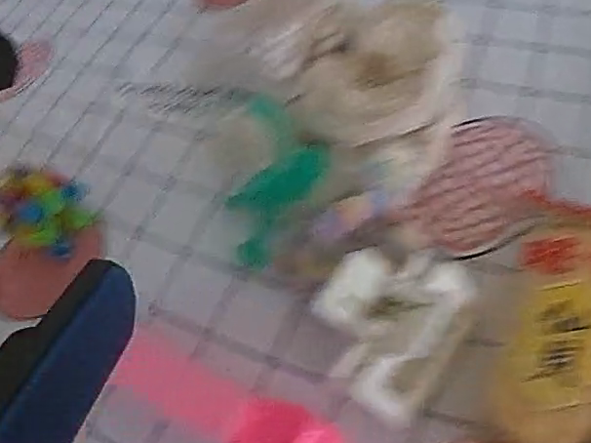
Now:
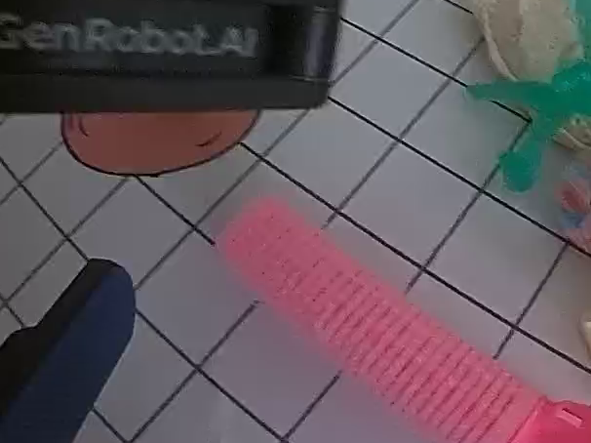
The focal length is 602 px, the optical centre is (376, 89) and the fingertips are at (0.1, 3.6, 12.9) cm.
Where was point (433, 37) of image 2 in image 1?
[204, 173]
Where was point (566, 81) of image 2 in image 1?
[257, 185]
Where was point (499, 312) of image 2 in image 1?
[259, 356]
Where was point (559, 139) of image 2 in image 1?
[281, 222]
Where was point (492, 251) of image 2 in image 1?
[249, 314]
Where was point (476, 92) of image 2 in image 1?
[227, 204]
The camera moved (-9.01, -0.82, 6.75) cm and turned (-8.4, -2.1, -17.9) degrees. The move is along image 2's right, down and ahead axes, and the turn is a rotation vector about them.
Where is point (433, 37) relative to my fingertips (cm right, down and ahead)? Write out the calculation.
Same point in image 1: (204, 173)
Lens distortion: small
Without the rotation = (204, 173) rotated by (8.4, 2.1, 17.9) degrees = (224, 33)
Parallax in x = 224 − 433 = -209 px
Pixels from centre = 224 − 376 = -152 px
Depth = (focal length × move right − pixels from centre × move ahead) ÷ parallax = (602 × (-9.01) − (-152) × 6.75) ÷ (-209) = (-5424.02 − (-1026)) ÷ (-209) = -4398.02 ÷ (-209) = 21.0 cm
Right of the camera = (x − centre x) × depth ÷ focal length = (433 − 376) × 21.0 ÷ 602 = 2.0 cm
Down from the camera = (y − centre y) × depth ÷ focal length = (37 − 89) × 21.0 ÷ 602 = -1.8 cm
Offset = (right, down, depth) − fingertips = (2.0, -1.8, 21.0) − (0.1, 3.6, 12.9) = (1.9, -5.4, 8.1) cm
Would closing now pinch that exact spot? no
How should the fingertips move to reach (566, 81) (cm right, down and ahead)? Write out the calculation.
Same point in image 1: (257, 185)
Lens distortion: small
Without the rotation = (257, 185) rotated by (8.4, 2.1, 17.9) degrees = (271, 60)
Parallax in x = 271 − 566 = -295 px
Pixels from centre = 271 − 376 = -105 px
Depth = (focal length × move right − pixels from centre × move ahead) ÷ parallax = (602 × (-9.01) − (-105) × 6.75) ÷ (-295) = (-5424.02 − (-708.75)) ÷ (-295) = -4715.27 ÷ (-295) = 16.0 cm
Right of the camera ≈ 5.2 cm
Down from the camera ≈ -0.2 cm
Offset = (right, down, depth) − fingertips = (5.2, -0.2, 16.0) − (0.1, 3.6, 12.9) = (5.1, -3.8, 3.1) cm
Would closing now pinch that exact spot? no
